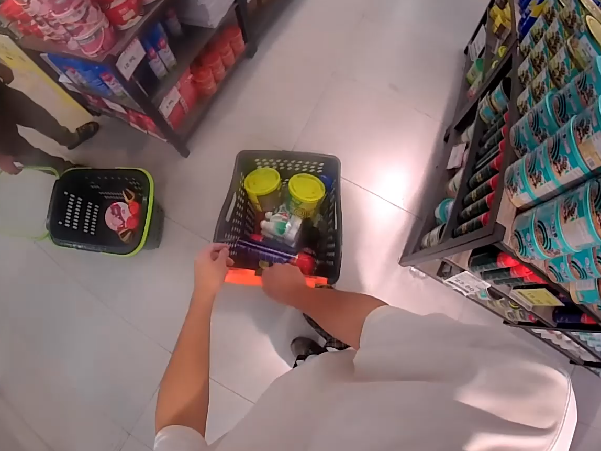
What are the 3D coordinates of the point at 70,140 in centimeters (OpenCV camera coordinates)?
(-137.8, -52.1, 155.8)

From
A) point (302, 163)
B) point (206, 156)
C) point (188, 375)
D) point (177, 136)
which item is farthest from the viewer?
point (206, 156)

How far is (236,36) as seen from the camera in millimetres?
1514

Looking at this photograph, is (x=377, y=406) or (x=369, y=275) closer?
(x=377, y=406)

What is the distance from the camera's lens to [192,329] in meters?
0.503

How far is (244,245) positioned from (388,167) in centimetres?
90.8

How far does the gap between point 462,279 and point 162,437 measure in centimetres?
115.4

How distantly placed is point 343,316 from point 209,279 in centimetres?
24.9

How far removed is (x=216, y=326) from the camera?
147.0 cm

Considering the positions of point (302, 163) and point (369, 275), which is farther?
point (369, 275)

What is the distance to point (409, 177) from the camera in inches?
64.06

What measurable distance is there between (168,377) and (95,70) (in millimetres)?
1180

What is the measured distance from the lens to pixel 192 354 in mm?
477

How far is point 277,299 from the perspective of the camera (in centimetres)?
64.9

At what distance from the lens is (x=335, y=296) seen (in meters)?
0.565

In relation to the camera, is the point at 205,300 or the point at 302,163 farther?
the point at 302,163

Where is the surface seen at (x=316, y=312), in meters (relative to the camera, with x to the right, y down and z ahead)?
(0.032, 0.152, 0.563)

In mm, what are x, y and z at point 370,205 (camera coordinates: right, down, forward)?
(357, -96, 1618)

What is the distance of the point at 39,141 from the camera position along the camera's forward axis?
126.6 centimetres

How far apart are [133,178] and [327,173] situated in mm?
818

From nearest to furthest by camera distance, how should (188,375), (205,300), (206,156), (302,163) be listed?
(188,375), (205,300), (302,163), (206,156)

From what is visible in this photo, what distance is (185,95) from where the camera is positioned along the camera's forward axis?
148.0cm

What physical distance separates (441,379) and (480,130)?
1.239 metres
